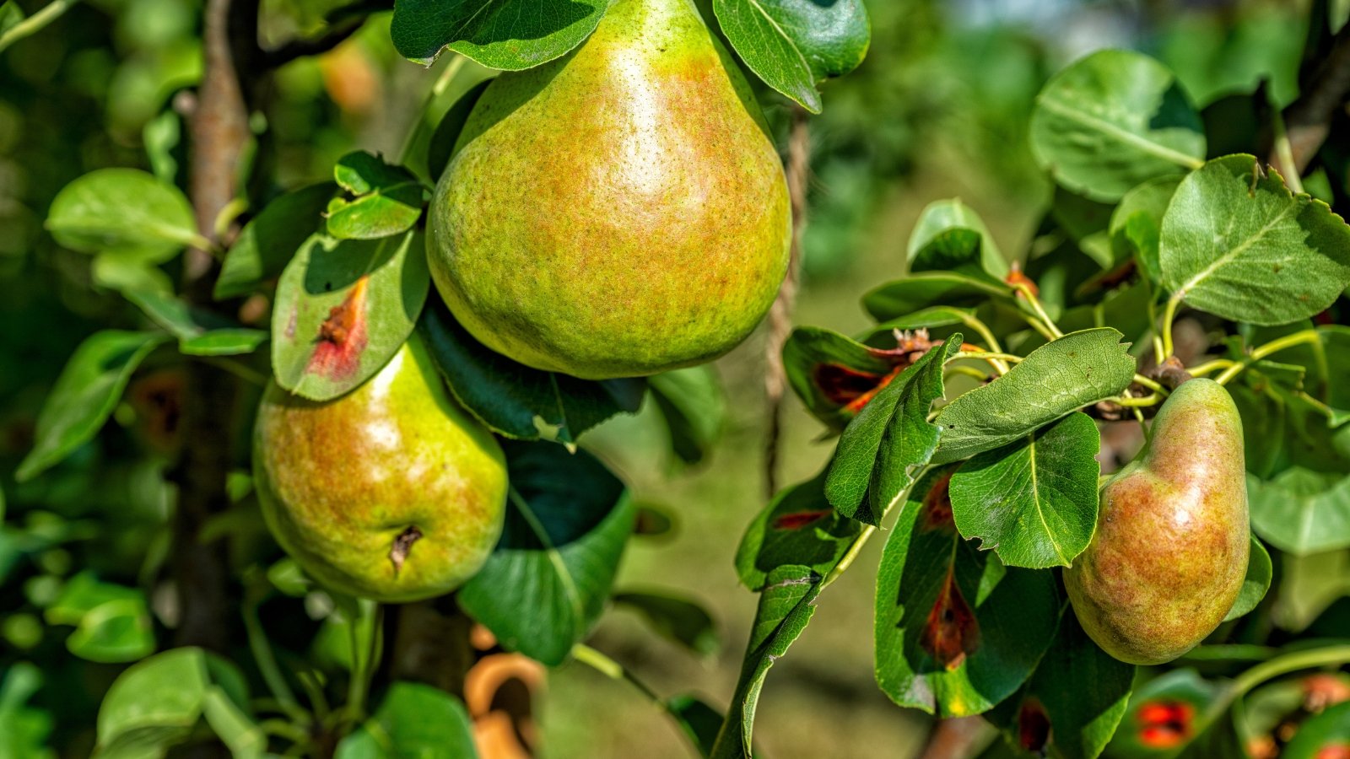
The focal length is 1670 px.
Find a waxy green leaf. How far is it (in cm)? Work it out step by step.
Location: (551, 552)
Edges: (524, 653), (578, 453)
Size in pixels = sqrt((578 - 524)**2 + (653 - 453)**2) = 207 px
True size ~ 6.0 cm
Depth = focal length * true size / size in pixels = 1670 * 6.0 / 207 = 48.4 cm
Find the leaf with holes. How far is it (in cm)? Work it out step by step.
Location: (955, 613)
Edges: (917, 484), (985, 711)
Size in pixels = sqrt((985 - 917)**2 + (711 - 484)**2) = 237 px
True size ~ 5.7 cm
Depth = focal length * true size / size in pixels = 1670 * 5.7 / 237 = 40.2 cm
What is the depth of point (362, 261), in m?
0.427
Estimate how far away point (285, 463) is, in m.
0.431
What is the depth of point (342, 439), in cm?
42.3
